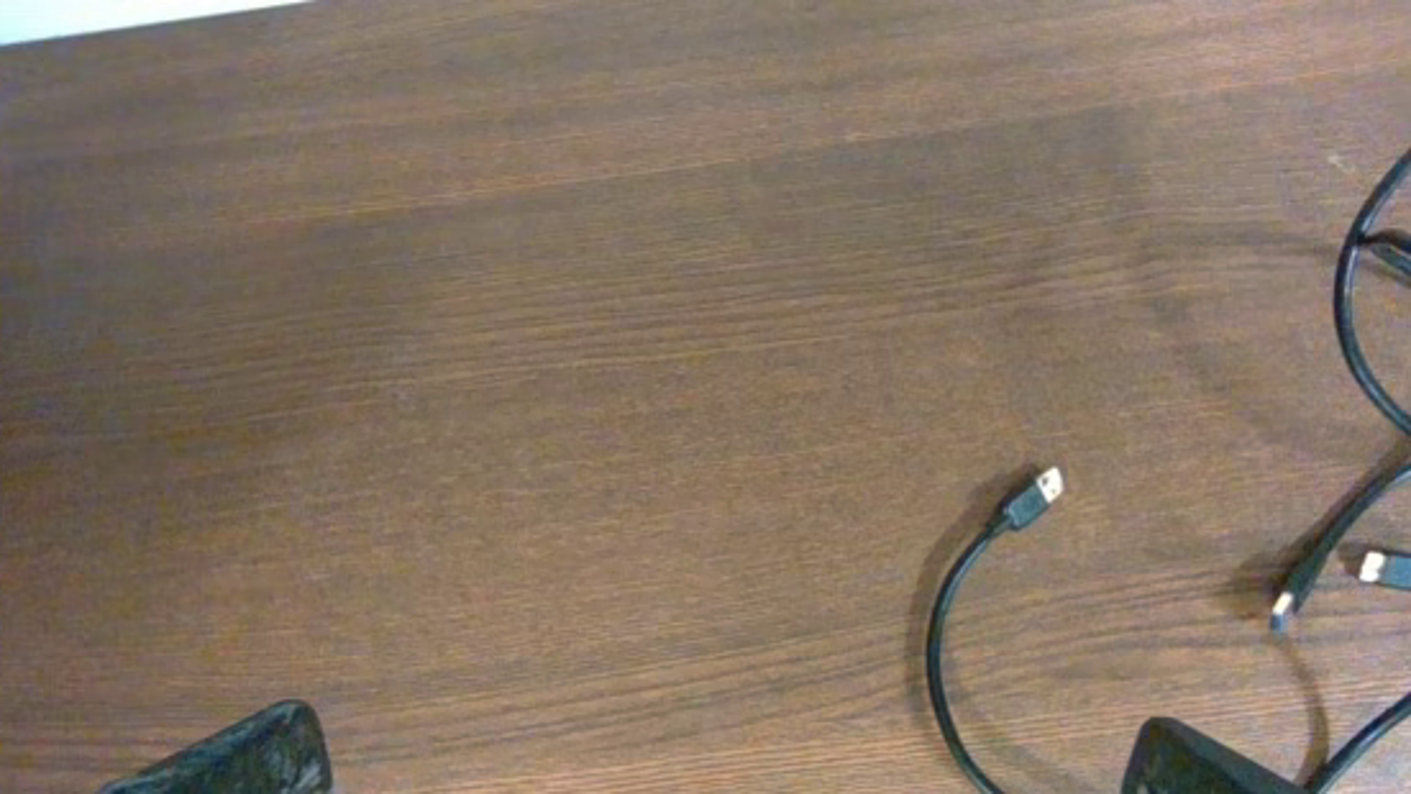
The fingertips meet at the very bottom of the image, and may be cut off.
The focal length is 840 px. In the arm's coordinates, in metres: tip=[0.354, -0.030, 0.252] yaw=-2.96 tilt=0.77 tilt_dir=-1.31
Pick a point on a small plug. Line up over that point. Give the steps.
Small plug: pixel (1402, 572)
Where the gripper would land: (783, 739)
Gap right in the image ~ 0.256 m
Gap up in the image ~ 0.068 m
Image right, in the arm's axes = (cos(yaw), sin(yaw)) = (cos(-2.96), sin(-2.96)) = (-0.984, -0.181)
Image up, in the arm's axes = (-sin(yaw), cos(yaw)) = (0.181, -0.984)
Move = gap right * image right + gap up * image up = 0.256 * (-0.984, -0.181) + 0.068 * (0.181, -0.984) = (-0.240, -0.113) m
Target = tip + move = (0.354, -0.030) + (-0.240, -0.113) = (0.114, -0.143) m
Length of the move = sqrt((-0.240)**2 + (-0.113)**2) = 0.265 m
Lined up to begin with (within 0.02 m)? 0.265 >= 0.02, so no
